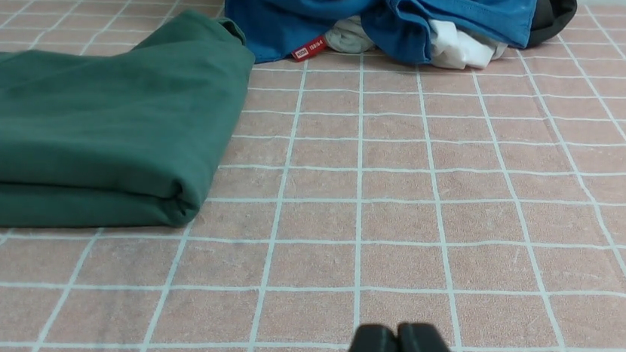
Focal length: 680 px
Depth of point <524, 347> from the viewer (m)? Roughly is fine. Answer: Point <524, 347> is at a depth of 0.32 m.
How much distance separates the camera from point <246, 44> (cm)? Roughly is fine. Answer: Seen from the camera, point <246, 44> lies at a depth of 58 cm.
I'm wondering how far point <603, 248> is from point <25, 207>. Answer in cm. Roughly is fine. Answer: The 3D distance between point <25, 207> and point <603, 248> comes to 33 cm.
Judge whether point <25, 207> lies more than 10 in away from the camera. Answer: yes
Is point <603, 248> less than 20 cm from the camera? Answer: no
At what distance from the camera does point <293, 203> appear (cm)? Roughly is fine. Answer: From the viewpoint of this photo, point <293, 203> is 43 cm away.
